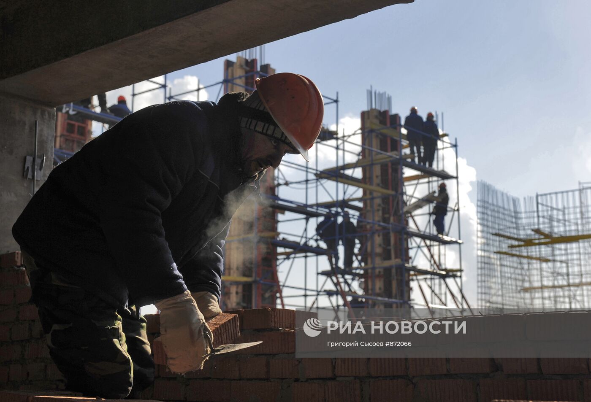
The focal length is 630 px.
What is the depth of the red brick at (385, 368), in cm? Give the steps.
Edge pixels: (369, 367), (406, 367)
Actual size ≈ 17.1 cm
Size in pixels = 406 - 369 = 37 px
Depth = focal length * actual size / size in pixels = 630 * 17.1 / 37 = 291.2 cm
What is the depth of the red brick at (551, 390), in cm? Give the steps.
Edge pixels: (526, 389), (581, 389)
Actual size ≈ 21.6 cm
Size in pixels = 581 - 526 = 55 px
Depth = focal length * actual size / size in pixels = 630 * 21.6 / 55 = 247.4 cm
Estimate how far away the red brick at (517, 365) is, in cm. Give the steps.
Edge pixels: (497, 363), (537, 363)
Actual size ≈ 16.9 cm
Size in pixels = 537 - 497 = 40 px
Depth = focal length * actual size / size in pixels = 630 * 16.9 / 40 = 266.2 cm
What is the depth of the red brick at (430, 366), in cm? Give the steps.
Edge pixels: (408, 367), (446, 365)
Actual size ≈ 17.3 cm
Size in pixels = sqrt((446 - 408)^2 + (367 - 365)^2) = 38 px
Depth = focal length * actual size / size in pixels = 630 * 17.3 / 38 = 286.8 cm
